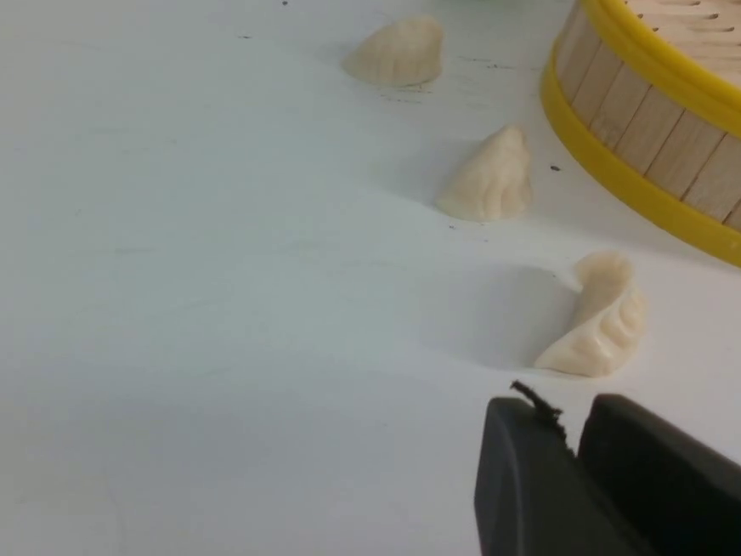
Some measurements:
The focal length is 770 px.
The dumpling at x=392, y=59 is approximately 3.0 cm in width.
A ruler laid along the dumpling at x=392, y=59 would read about 5.0 cm.
